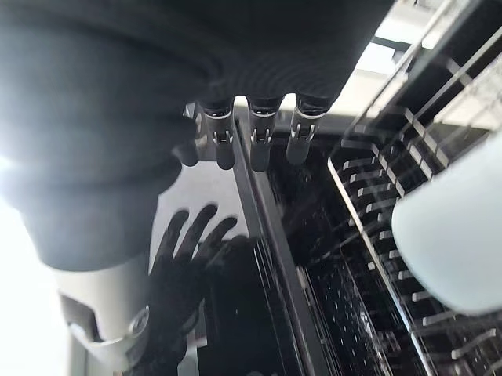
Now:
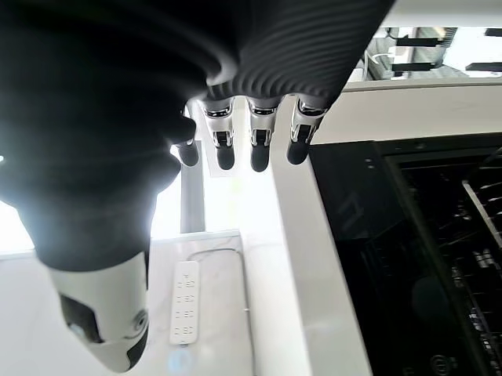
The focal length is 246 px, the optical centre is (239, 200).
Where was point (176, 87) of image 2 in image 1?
on the gripper
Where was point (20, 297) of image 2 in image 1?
out of view
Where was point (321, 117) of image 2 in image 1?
on the gripper
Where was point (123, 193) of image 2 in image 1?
on the gripper
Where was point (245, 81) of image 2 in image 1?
on the gripper
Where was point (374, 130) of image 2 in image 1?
hidden
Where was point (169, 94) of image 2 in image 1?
on the gripper
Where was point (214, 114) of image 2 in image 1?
on the gripper
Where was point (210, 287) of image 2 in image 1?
hidden
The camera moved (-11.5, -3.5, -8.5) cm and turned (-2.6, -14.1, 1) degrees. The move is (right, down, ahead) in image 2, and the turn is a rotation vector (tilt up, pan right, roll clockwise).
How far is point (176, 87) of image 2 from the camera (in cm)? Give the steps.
Match in image 1: it moves with the camera, so can't triangulate
Depth ≈ 5.3 cm
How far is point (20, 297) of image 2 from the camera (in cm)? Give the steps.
Match in image 1: out of view, so can't triangulate
Depth ≈ 66.3 cm
